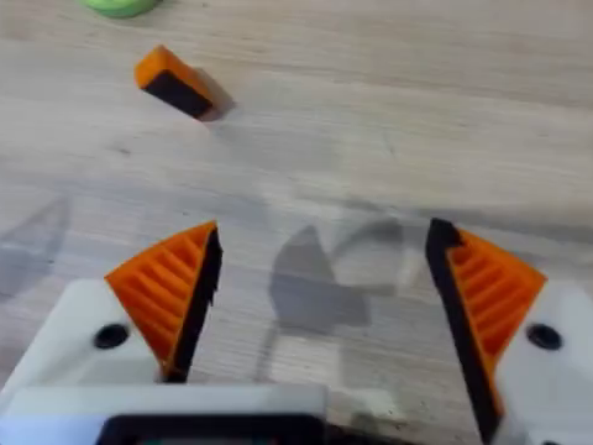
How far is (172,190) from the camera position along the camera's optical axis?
345mm

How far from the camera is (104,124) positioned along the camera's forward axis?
1.165ft

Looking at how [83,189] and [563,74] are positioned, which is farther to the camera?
[83,189]

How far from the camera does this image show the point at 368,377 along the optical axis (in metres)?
0.318

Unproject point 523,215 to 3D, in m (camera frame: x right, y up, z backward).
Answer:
(0.154, 0.005, -0.300)

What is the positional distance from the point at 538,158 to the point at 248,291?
0.222 metres

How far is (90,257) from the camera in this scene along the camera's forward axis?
358 millimetres

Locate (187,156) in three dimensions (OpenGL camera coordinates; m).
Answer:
(-0.082, 0.050, -0.343)

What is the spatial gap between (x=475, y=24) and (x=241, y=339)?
27.8cm

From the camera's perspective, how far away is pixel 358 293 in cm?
32.0

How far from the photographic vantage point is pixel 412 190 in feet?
1.028

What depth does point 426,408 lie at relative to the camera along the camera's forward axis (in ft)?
1.020

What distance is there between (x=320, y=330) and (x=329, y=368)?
0.091ft

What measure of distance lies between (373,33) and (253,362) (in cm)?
25.3

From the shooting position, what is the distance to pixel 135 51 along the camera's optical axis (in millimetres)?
350

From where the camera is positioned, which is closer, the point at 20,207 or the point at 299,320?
the point at 299,320

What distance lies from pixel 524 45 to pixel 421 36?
2.72 inches

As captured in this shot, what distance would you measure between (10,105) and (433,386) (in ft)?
1.272

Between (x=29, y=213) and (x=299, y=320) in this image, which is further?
(x=29, y=213)

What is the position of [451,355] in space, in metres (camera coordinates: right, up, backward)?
(0.107, -0.092, -0.308)

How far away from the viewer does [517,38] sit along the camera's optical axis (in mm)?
300
